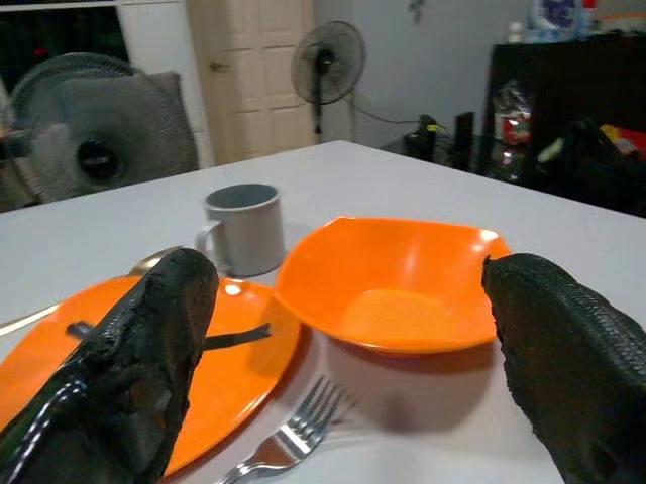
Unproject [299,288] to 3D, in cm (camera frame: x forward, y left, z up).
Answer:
(32.8, 1.8, -4.1)

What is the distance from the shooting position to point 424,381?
0.29 metres

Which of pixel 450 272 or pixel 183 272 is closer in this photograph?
pixel 183 272

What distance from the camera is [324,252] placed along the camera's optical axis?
1.238 ft

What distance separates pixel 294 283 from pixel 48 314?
8.90 inches

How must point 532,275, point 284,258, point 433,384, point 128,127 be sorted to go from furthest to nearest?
point 128,127 → point 284,258 → point 433,384 → point 532,275

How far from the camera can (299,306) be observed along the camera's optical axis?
30.5 cm

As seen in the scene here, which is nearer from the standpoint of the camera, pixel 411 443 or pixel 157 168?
pixel 411 443

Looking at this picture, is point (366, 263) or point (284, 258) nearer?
point (366, 263)

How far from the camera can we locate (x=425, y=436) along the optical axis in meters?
0.25

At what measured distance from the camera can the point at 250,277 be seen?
42.7cm

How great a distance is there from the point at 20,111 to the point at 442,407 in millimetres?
1089

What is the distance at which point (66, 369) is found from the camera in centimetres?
5.7

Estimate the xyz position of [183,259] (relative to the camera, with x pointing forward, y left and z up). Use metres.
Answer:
(0.086, 0.029, -0.005)

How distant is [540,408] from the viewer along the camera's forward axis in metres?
0.08

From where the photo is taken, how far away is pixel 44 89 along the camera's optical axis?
92.4 centimetres

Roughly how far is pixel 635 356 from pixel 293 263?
293mm

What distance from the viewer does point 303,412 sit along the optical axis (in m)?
0.27

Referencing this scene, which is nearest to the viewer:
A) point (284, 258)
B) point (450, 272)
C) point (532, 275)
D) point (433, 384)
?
point (532, 275)

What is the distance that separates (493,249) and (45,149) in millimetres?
1015

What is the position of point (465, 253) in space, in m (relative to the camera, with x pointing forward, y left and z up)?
(0.363, -0.128, -0.014)
